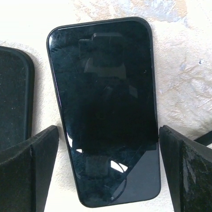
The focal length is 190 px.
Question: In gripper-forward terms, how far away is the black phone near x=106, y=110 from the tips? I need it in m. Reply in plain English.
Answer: In the gripper's forward direction, the gap from the tips to the black phone near x=106, y=110 measures 0.007 meters.

